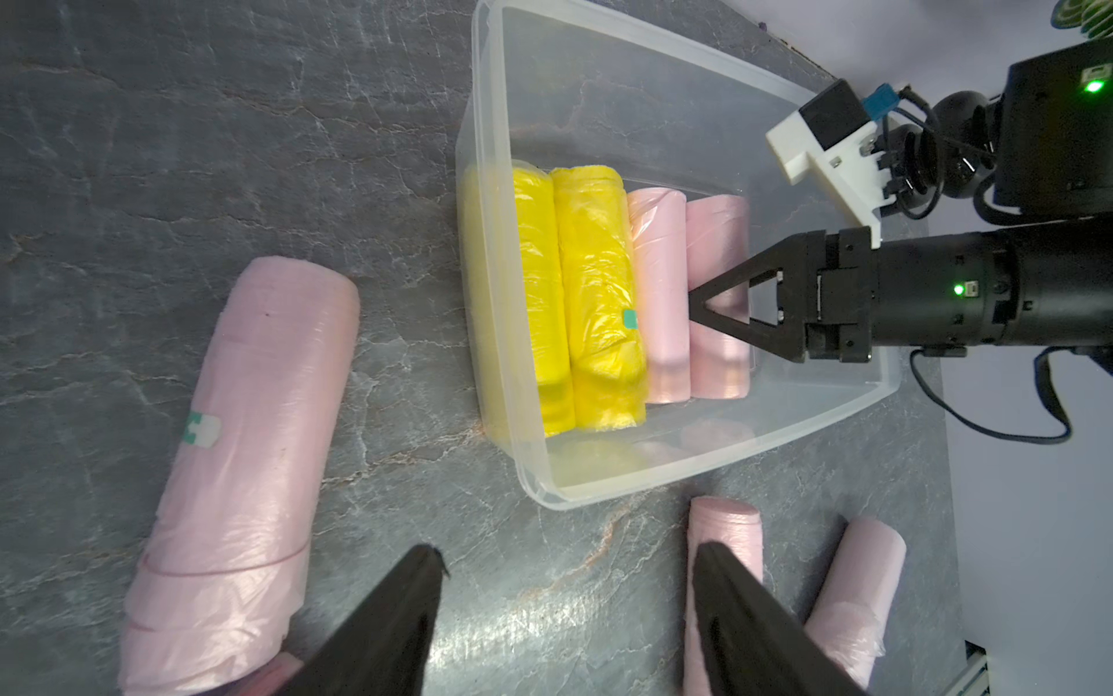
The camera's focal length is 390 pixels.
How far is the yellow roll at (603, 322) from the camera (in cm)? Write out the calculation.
True span ≈ 14.1 cm
Opposite edges: (589, 166), (614, 428)
Span in the image = sqrt((614 - 589)^2 + (428 - 166)^2) = 263 px
Distance = focal length * true span / span in the image = 390 * 14.1 / 263 = 20.9 cm
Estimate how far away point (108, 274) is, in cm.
15.8
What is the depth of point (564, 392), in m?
0.212
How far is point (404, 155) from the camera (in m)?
0.220
